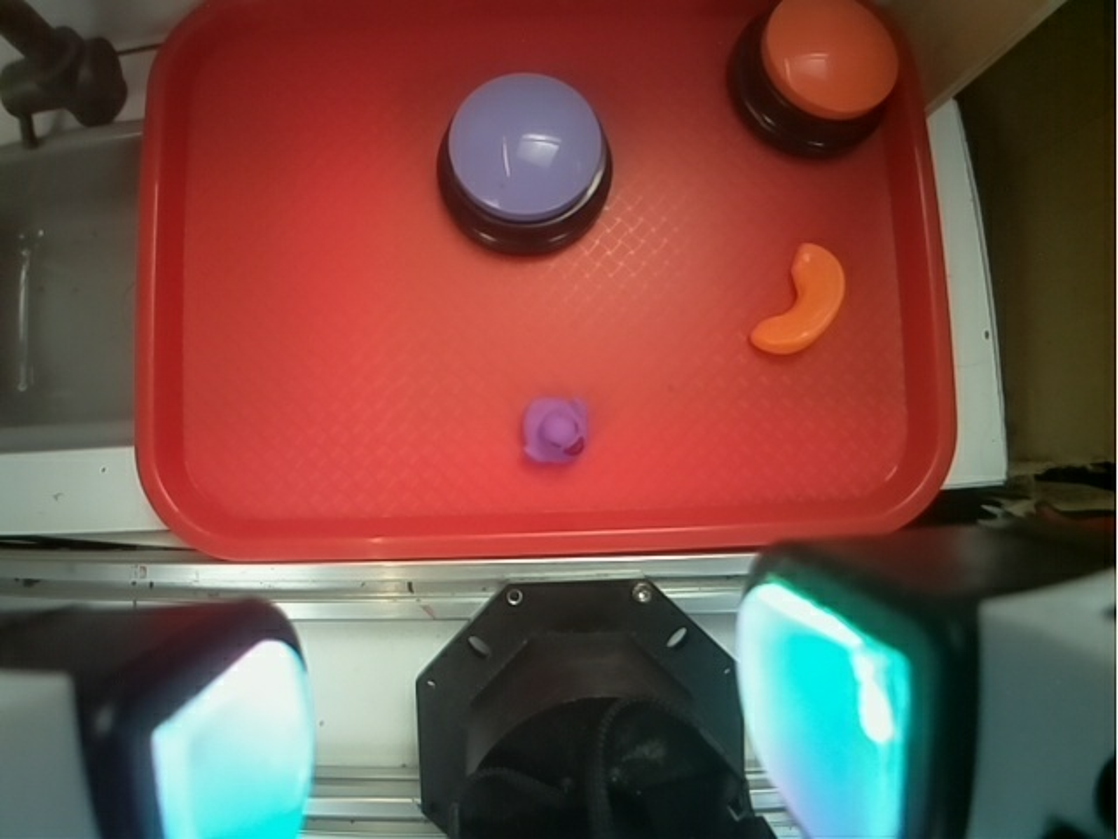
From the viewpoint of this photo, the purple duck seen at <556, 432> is 270mm away.
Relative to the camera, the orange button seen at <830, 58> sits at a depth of 263mm.
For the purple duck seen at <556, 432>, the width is 31mm.
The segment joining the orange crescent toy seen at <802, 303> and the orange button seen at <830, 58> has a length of 119mm.
